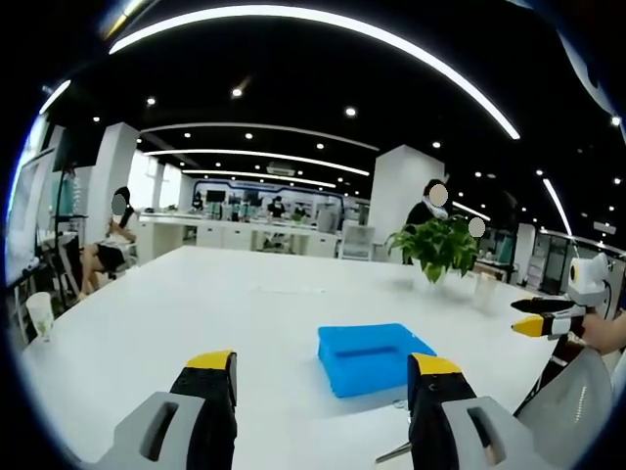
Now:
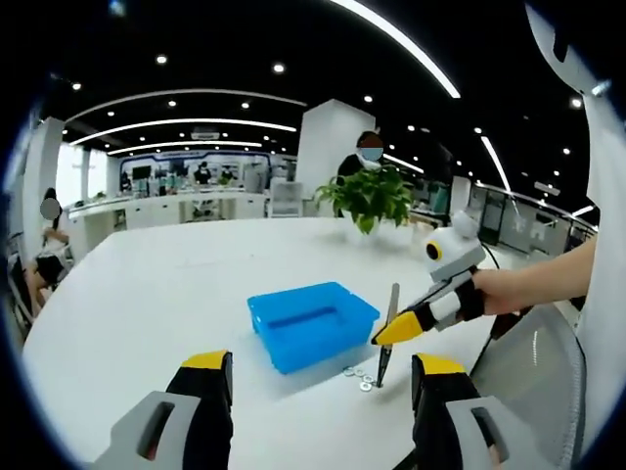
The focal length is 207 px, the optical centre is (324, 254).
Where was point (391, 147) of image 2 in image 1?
[460, 194]
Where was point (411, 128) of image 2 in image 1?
[478, 174]
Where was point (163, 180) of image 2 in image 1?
[237, 207]
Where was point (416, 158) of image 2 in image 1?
[483, 205]
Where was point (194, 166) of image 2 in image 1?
[268, 199]
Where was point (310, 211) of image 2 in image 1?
[380, 256]
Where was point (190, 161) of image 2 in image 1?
[264, 193]
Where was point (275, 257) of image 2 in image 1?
[345, 295]
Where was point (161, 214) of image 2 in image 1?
[233, 239]
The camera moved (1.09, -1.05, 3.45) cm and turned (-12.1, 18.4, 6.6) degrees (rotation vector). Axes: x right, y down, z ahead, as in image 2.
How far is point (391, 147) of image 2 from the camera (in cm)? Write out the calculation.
Match in image 1: (460, 194)
Lens distortion: too large to triangulate
Estimated depth ≈ 435.9 cm
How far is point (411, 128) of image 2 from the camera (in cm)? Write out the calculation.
Match in image 1: (478, 174)
Lens distortion: too large to triangulate
Estimated depth ≈ 336.4 cm
